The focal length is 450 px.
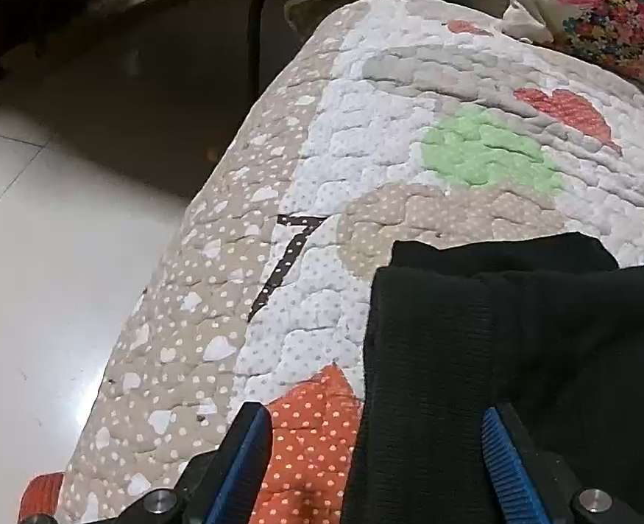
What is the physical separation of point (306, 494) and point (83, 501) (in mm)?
114

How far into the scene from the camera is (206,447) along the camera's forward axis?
0.552ft

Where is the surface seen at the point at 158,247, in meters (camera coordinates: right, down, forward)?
(-0.239, -0.023, 0.631)

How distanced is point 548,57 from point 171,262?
36.7 centimetres

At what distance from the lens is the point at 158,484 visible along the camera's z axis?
0.163m

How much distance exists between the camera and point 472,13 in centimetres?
40.5

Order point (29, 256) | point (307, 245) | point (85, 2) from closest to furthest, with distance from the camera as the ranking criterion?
1. point (307, 245)
2. point (29, 256)
3. point (85, 2)

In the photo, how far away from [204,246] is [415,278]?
139 millimetres

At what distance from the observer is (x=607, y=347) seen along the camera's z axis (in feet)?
0.434

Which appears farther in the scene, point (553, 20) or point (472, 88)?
point (553, 20)

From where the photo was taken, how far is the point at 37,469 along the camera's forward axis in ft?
1.409

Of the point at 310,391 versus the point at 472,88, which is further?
the point at 472,88

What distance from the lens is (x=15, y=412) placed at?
463 millimetres

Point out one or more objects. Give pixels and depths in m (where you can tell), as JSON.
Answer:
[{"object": "quilted heart-print bed cover", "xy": [453, 149], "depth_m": 0.266}, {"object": "black pants", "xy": [535, 429]}]

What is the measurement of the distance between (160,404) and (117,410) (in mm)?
31

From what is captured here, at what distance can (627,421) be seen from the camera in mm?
119

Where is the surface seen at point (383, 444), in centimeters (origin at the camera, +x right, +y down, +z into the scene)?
(1.6, 4.9, 11.6)

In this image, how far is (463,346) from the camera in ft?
0.428
